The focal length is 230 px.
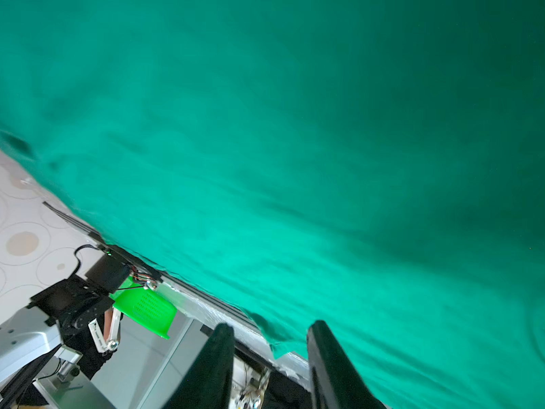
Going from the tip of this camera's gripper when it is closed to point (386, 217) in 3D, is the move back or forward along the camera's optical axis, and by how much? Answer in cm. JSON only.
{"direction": "back", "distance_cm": 2.7}

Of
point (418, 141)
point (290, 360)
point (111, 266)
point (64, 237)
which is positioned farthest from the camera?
point (64, 237)

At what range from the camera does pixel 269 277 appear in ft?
0.48

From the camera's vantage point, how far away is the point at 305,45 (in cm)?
4.6

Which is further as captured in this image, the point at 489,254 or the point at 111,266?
the point at 111,266

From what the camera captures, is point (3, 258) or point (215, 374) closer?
point (215, 374)

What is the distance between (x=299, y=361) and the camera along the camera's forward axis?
1.159ft

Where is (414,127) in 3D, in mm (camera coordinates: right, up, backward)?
(30, 15, -48)

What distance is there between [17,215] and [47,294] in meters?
0.31

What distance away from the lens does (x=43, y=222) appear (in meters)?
0.59

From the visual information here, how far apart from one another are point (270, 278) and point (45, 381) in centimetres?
107.7

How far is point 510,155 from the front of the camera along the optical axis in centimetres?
4.4

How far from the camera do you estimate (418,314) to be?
9.8 centimetres

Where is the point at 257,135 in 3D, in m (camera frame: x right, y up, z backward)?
(-0.004, 0.018, -0.063)

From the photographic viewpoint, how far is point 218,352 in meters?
0.08

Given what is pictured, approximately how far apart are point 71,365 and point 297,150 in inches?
46.36

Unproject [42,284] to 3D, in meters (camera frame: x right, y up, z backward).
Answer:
(-0.623, -0.201, -0.614)

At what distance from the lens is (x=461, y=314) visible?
8.6 centimetres

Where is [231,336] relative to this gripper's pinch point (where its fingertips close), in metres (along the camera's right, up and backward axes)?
(-0.017, -0.001, 0.000)

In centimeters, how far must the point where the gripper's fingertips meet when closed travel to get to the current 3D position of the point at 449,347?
8.2

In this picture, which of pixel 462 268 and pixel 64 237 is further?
pixel 64 237

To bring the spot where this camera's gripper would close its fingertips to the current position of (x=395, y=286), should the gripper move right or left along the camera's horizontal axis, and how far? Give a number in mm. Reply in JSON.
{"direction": "right", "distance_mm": 49}

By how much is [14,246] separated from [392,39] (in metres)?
0.84

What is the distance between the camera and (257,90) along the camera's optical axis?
0.06m

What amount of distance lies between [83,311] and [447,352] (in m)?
0.51

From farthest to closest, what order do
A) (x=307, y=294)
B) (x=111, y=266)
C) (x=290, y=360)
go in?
(x=111, y=266), (x=290, y=360), (x=307, y=294)

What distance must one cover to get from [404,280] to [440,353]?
59 mm
